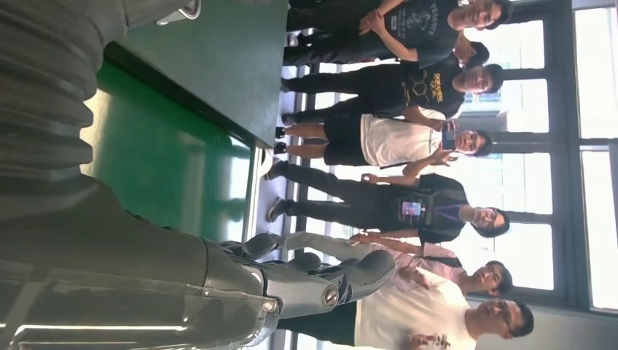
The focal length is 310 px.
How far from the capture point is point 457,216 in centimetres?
157.6

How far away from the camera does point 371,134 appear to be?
5.348 feet

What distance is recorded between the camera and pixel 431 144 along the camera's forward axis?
1.58 m
